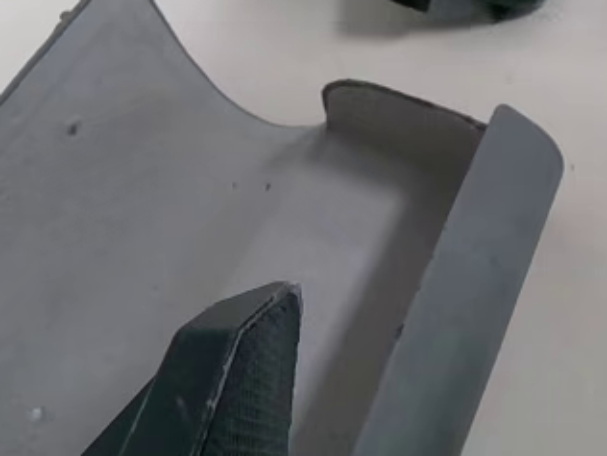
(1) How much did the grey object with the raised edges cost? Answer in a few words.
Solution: Can't tell from the photo.
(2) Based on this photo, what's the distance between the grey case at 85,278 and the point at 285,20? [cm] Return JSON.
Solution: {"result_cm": 9.3}
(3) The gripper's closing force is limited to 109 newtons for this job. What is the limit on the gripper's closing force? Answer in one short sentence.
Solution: The closing force limit is 109 newtons.
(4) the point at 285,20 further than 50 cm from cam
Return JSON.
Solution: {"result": false}
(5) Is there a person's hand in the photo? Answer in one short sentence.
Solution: No, there is no hand in view.
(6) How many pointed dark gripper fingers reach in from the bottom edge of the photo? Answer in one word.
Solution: One
